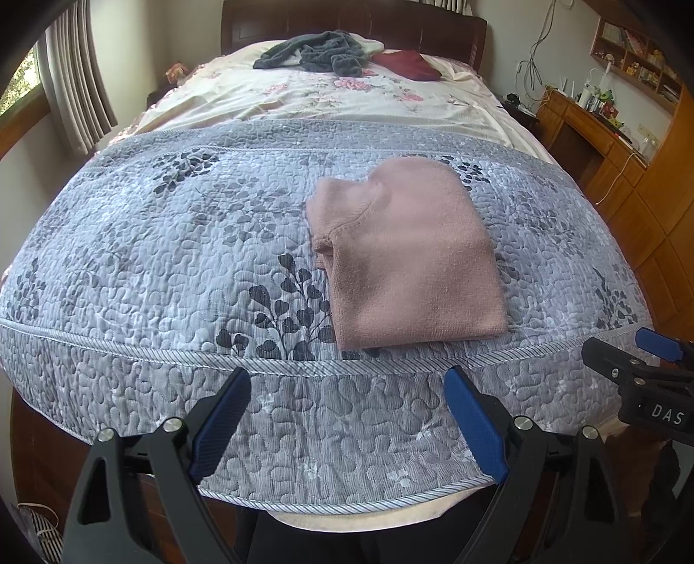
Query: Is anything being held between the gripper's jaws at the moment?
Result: No, nothing
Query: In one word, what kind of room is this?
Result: Bedroom
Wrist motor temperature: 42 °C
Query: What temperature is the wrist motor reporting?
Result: 42 °C
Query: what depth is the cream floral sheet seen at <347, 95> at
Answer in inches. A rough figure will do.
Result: Roughly 30 inches from the viewpoint.
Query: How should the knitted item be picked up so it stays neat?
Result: Support it from underneath, keeping the folds together
